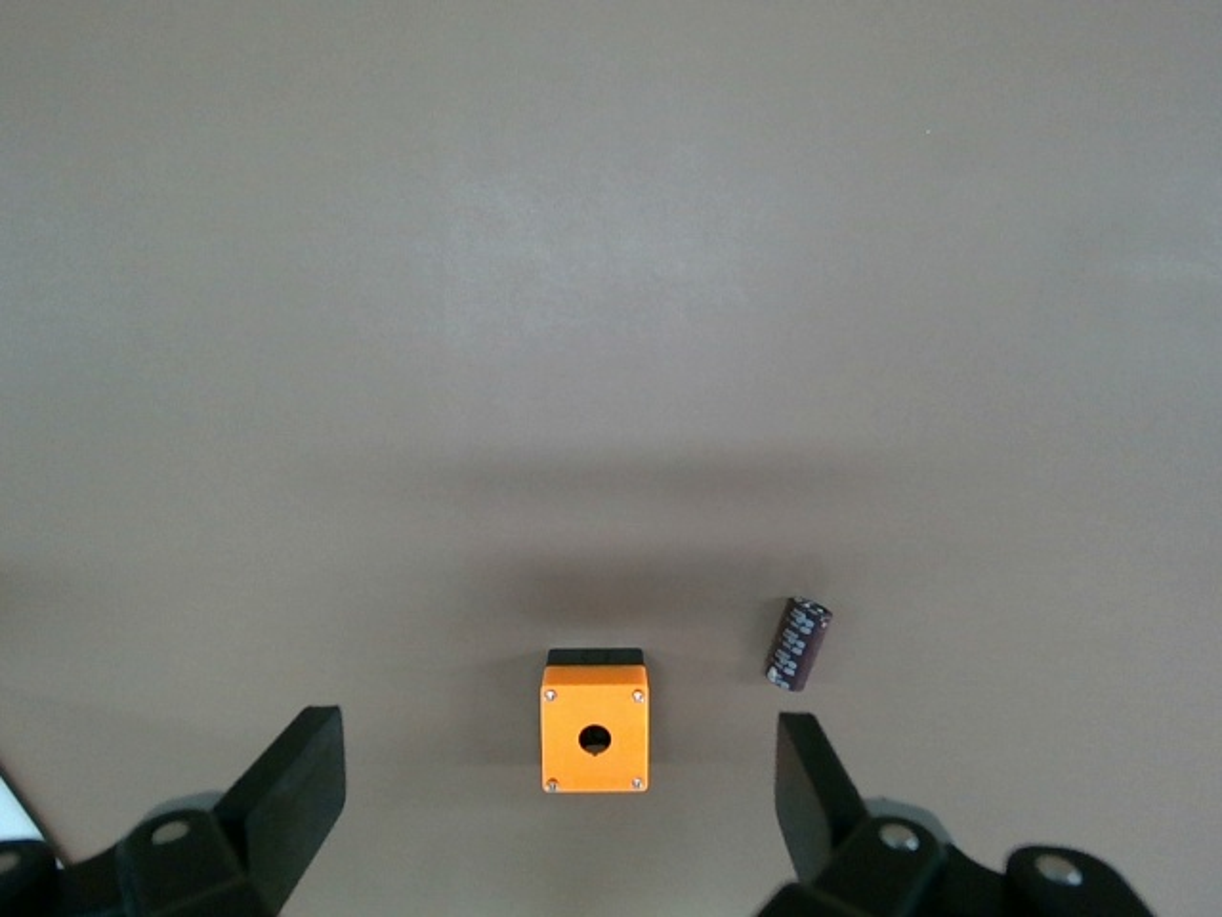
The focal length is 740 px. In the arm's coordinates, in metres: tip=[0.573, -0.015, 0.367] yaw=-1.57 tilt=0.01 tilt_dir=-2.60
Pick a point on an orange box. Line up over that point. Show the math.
Orange box: pixel (596, 688)
Spot straight below the gripper: (593, 482)
Offset right in the picture ≈ 0.000 m
Offset up in the picture ≈ -0.135 m
Picture right, in the arm's axes = (cos(yaw), sin(yaw)) = (cos(-1.57), sin(-1.57)) = (0.001, -1.000)
Picture up, in the arm's axes = (-sin(yaw), cos(yaw)) = (1.000, 0.001)
Move = offset right × picture right + offset up × picture up = 0.000 × (0.001, -1.000) + (-0.135) × (1.000, 0.001) = (-0.135, 0.000) m
Target = tip + move = (0.573, -0.015) + (-0.135, 0.000) = (0.438, -0.015) m
Distance to move = √((-0.135)² + 0.000²) = 0.135 m
Lined up already (within 0.02 m)? 0.135 ≥ 0.02, so no
